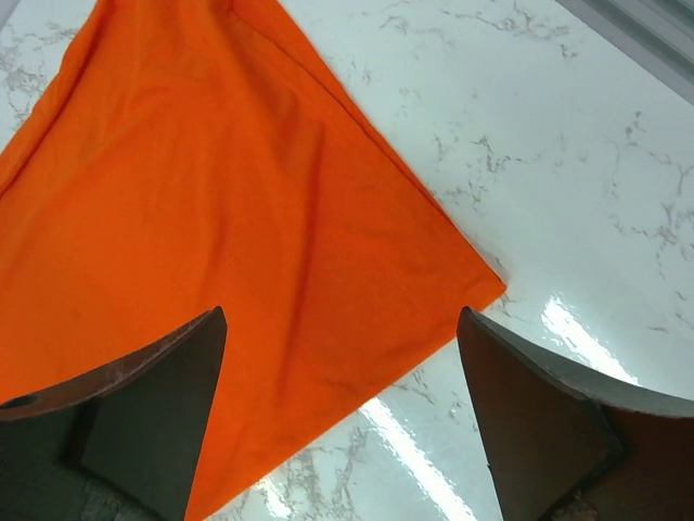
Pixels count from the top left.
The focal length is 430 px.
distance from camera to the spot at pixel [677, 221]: 232 mm.
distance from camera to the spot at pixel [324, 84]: 307 mm.
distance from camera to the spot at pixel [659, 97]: 237 mm.
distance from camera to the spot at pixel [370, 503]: 287 mm.
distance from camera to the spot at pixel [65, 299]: 392 mm.
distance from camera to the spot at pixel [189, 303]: 342 mm.
